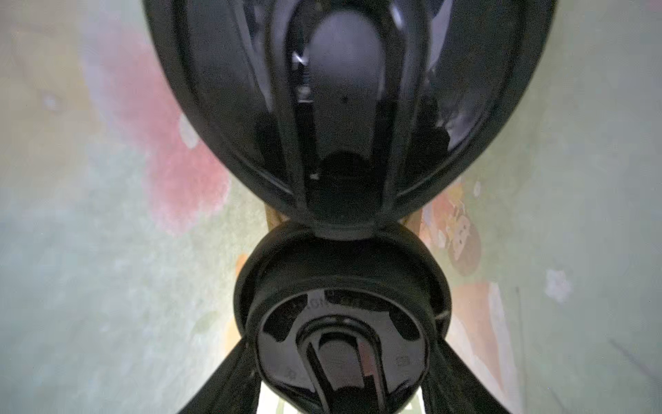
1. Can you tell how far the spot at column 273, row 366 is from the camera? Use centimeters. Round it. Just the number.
9
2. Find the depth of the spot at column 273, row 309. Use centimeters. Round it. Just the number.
8
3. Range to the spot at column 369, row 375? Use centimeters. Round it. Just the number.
10
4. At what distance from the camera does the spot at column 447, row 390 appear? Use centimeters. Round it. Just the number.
8
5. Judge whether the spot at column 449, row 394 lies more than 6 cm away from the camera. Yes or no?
Yes
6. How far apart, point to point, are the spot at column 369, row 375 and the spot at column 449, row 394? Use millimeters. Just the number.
30
